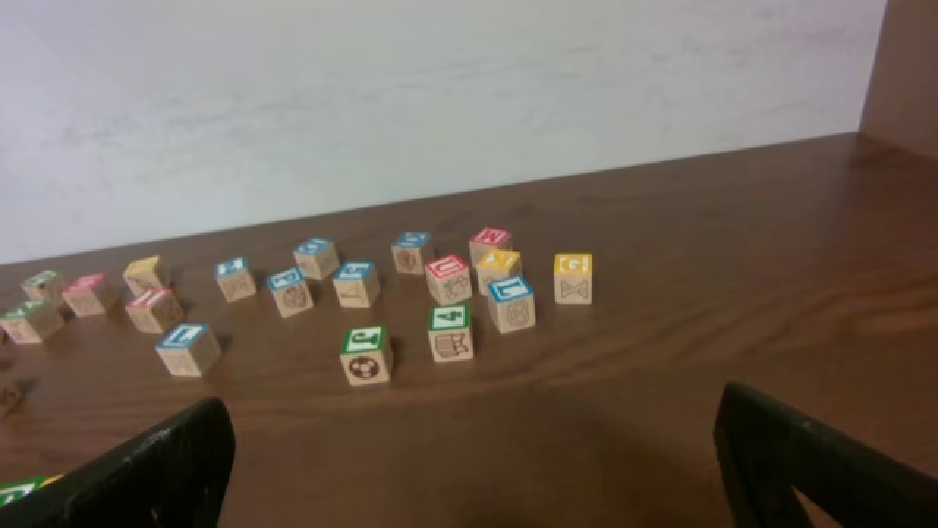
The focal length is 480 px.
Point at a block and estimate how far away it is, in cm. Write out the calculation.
Position in the image: (367, 357)
Edge pixels: (363, 329), (369, 383)
Apparent span = √((369 - 363)² + (383 - 329)²) = 54 px
Actual span ≈ 3.9 cm
Depth = focal length · actual span / apparent span = 480 · 3.9 / 54 = 34.7 cm
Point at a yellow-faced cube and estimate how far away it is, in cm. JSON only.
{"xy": [144, 276], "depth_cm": 48.4}
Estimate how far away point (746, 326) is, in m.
0.346
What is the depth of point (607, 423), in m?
0.290
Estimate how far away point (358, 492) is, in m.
0.273
